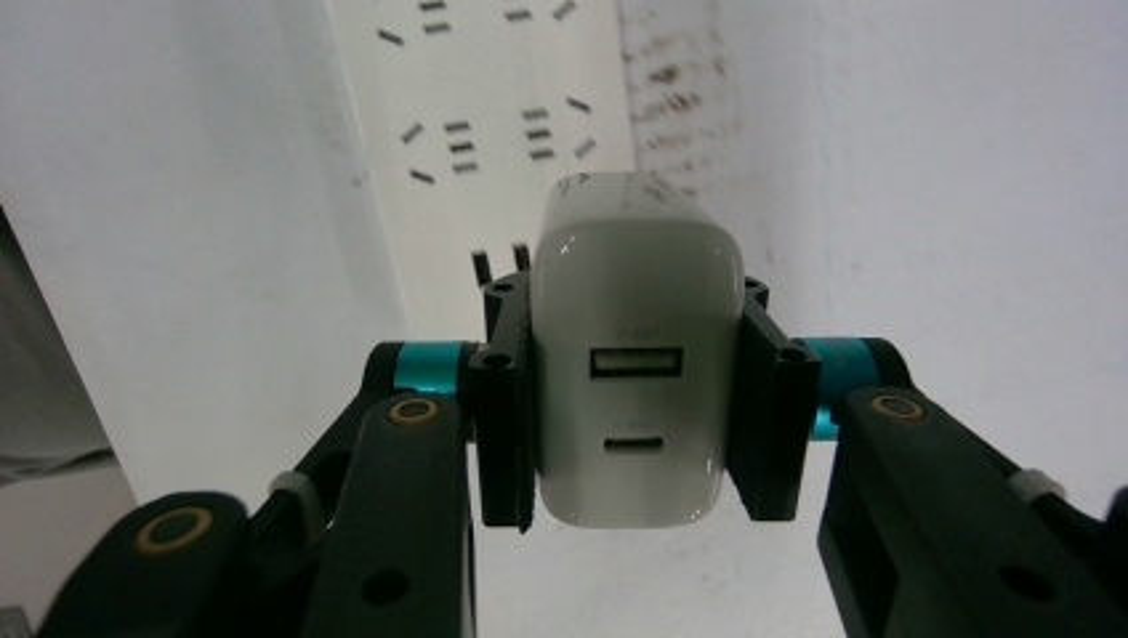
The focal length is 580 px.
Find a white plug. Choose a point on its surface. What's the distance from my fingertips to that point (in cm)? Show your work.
Where the fingertips would meet: at (608, 363), depth ≈ 11.2 cm
White plug: at (637, 285), depth ≈ 8.8 cm
Forward = object depth - fingertip depth = 8.8 - 11.2 = -2.4 cm
Right of the fingertips ≈ 0.2 cm
Down from the fingertips ≈ -1.4 cm
Straight-line distance = √(forward² + right² + down²) = √((-2.4)² + 0.2² + (-1.4)²) = 2.8 cm
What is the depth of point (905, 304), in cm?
25.0
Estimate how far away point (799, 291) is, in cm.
24.4
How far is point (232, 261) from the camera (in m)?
0.217
